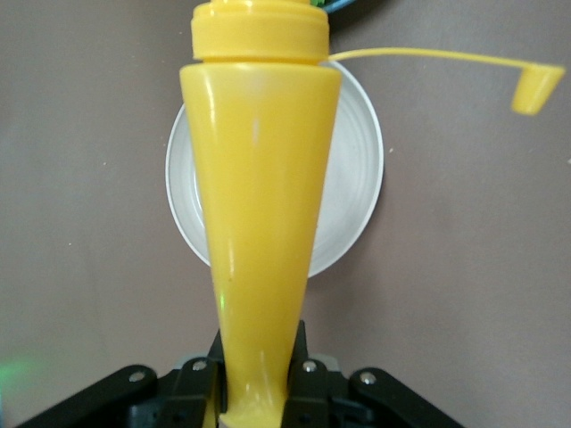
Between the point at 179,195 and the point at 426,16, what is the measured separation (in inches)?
9.99

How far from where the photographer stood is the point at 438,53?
251 millimetres

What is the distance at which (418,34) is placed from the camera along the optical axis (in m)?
0.26

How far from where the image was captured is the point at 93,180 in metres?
0.40

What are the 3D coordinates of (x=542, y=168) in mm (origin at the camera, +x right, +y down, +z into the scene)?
(169, -31, 227)

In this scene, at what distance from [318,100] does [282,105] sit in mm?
10

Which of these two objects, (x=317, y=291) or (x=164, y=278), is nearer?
(x=317, y=291)

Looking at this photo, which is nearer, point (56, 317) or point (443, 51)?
point (443, 51)

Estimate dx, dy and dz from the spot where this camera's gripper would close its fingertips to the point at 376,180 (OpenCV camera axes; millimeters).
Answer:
(74, -85, 83)

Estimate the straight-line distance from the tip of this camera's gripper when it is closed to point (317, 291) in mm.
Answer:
129

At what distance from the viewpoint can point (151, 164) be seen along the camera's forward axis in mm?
364

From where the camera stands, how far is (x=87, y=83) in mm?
407

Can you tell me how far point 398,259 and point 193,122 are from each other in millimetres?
211

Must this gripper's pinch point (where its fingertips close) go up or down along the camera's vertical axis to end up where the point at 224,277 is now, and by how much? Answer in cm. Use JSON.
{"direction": "up", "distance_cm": 4.1}

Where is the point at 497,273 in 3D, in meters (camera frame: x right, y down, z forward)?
(0.144, 0.040, 0.236)

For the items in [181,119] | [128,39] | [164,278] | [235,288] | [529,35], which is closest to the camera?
[235,288]

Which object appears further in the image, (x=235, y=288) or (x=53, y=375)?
(x=53, y=375)

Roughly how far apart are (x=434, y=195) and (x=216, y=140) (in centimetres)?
20.8

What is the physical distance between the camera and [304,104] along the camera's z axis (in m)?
0.09

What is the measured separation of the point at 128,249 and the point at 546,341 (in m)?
0.38

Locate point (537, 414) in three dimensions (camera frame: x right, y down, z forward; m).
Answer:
(0.164, 0.131, 0.226)

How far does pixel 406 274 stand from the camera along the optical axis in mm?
260

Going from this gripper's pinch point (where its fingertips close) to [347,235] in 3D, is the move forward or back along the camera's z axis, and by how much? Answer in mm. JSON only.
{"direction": "forward", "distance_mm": 92}

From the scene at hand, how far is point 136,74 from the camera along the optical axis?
375mm

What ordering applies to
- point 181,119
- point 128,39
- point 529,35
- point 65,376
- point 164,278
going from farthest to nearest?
point 65,376 → point 128,39 → point 164,278 → point 181,119 → point 529,35

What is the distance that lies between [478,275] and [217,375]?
0.659ft

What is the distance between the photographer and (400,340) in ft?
0.86
